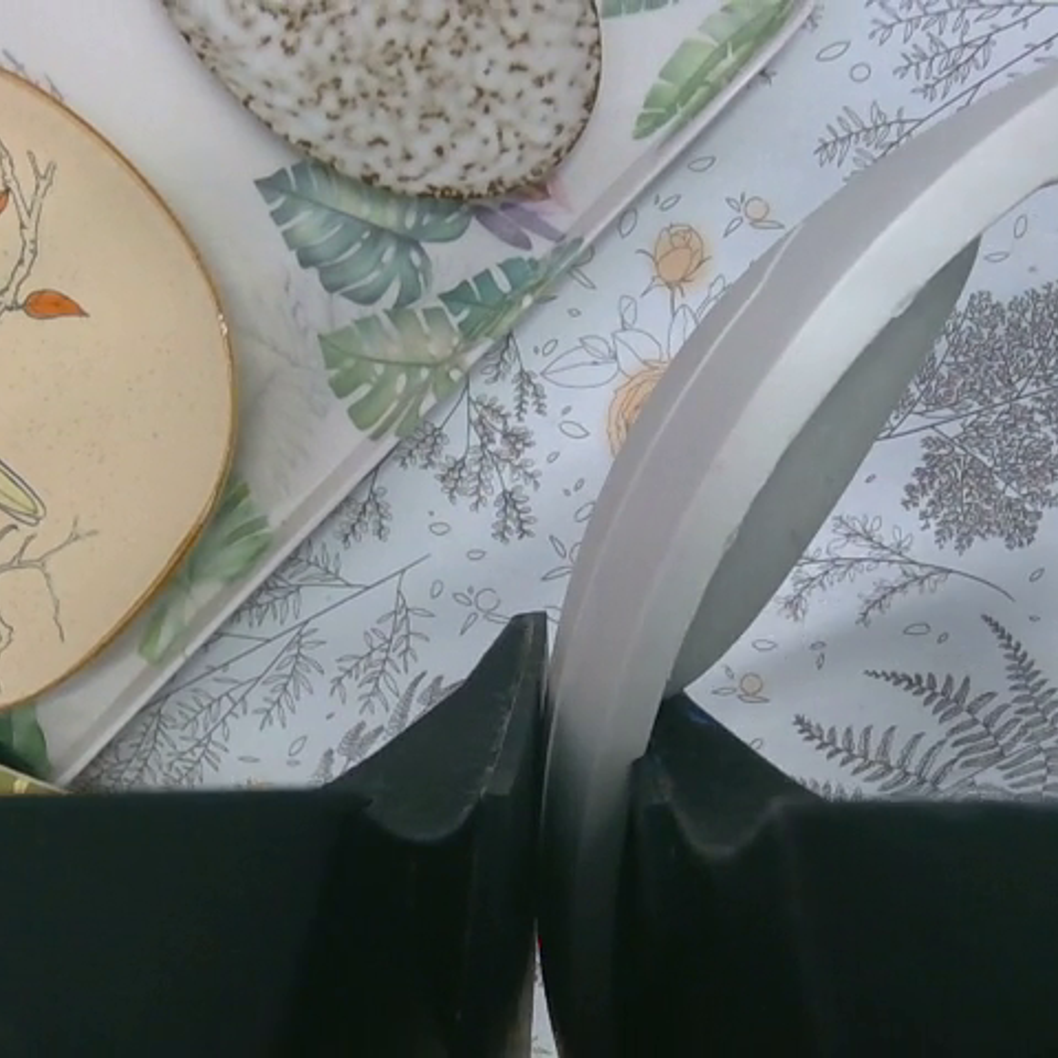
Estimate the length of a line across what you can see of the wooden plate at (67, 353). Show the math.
Physical size ≈ 17.1 cm
Edges: (69, 113), (69, 673)
Apparent size = 673 - 113 = 560 px
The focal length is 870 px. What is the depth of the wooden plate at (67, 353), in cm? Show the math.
Depth = focal length * physical size / apparent size = 870 * 17.1 / 560 = 26.6 cm
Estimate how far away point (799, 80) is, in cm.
28.2
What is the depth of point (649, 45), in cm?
27.8
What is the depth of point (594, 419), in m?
0.292
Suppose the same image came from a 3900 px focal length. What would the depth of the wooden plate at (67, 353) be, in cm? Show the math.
Depth = focal length * physical size / apparent size = 3900 * 17.1 / 560 = 119.1 cm
